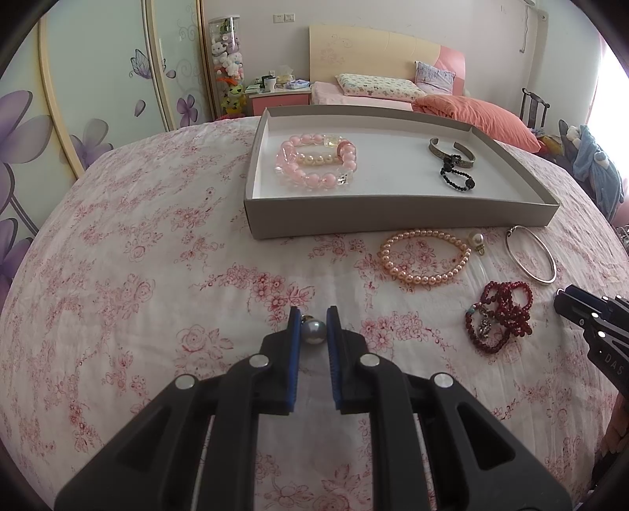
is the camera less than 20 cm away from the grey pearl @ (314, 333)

yes

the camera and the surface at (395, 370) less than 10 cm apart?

yes

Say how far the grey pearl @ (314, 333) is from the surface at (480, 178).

26.9 cm

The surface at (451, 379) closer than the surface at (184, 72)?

yes

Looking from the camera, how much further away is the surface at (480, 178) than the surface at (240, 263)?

8.0 cm

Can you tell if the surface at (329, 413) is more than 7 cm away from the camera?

yes

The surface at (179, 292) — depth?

13.8 cm

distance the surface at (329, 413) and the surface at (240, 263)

10.5 cm

